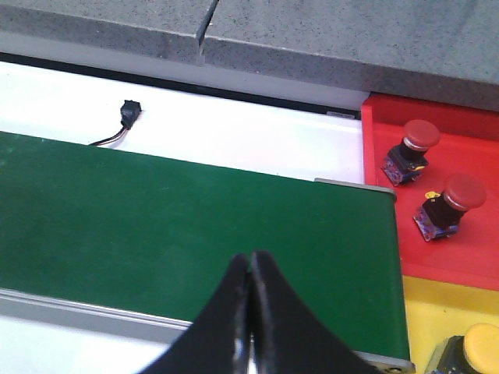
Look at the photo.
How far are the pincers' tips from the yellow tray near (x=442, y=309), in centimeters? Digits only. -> 32.4
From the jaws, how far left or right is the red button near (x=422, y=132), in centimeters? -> right 17.7
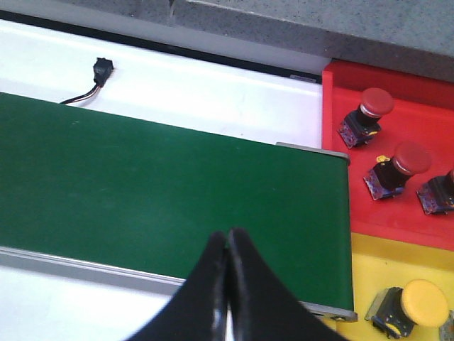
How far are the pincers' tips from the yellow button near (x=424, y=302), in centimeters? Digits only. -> 24.3
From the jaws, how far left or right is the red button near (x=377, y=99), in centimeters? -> right 16.6
